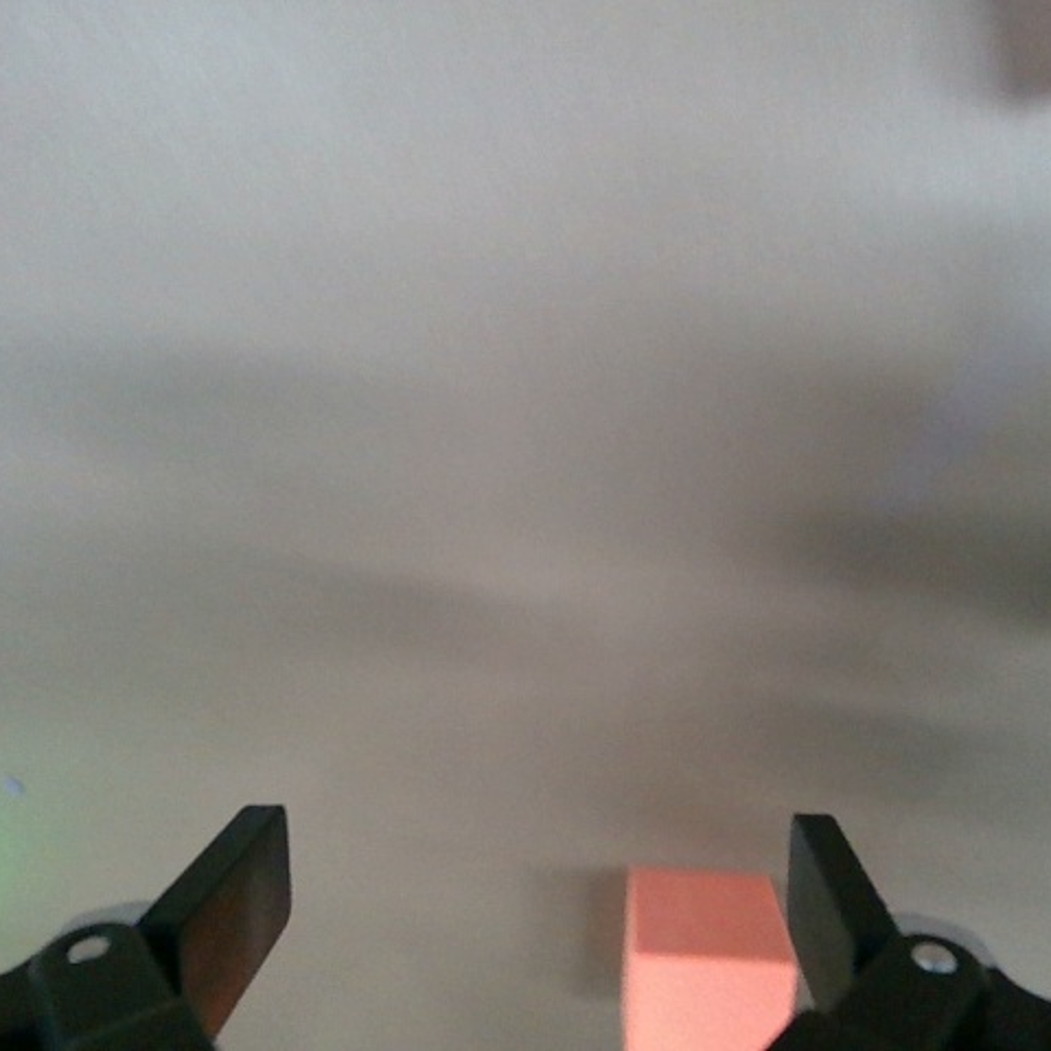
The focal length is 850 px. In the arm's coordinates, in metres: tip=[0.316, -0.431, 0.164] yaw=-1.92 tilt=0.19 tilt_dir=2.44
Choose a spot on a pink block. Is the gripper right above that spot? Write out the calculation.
Pink block: pixel (710, 962)
Going straight down, the gripper lands at: (595, 577)
Error right in the image ≈ 0.043 m
Error up in the image ≈ -0.133 m
Image right, in the arm's axes = (cos(yaw), sin(yaw)) = (cos(-1.92), sin(-1.92)) = (-0.342, -0.940)
Image up, in the arm's axes = (-sin(yaw), cos(yaw)) = (0.940, -0.342)
Move = error right × image right + error up × image up = 0.043 × (-0.342, -0.940) + (-0.133) × (0.940, -0.342) = (-0.140, 0.005) m
Target = tip + move = (0.316, -0.431) + (-0.140, 0.005) = (0.176, -0.426) m
Length of the move = √((-0.140)² + 0.005²) = 0.140 m
Lined up (within 0.02 m)? 0.140 ≥ 0.02, so no
